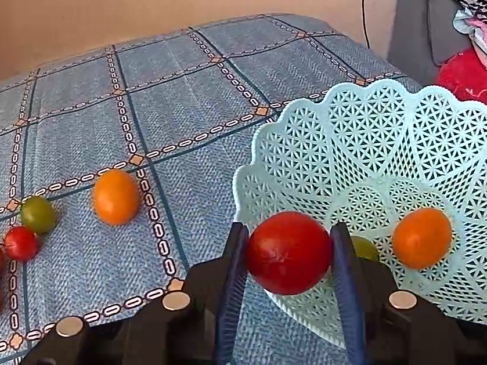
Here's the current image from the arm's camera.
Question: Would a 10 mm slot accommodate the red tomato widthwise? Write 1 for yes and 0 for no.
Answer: 0

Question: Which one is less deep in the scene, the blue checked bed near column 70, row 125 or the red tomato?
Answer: the red tomato

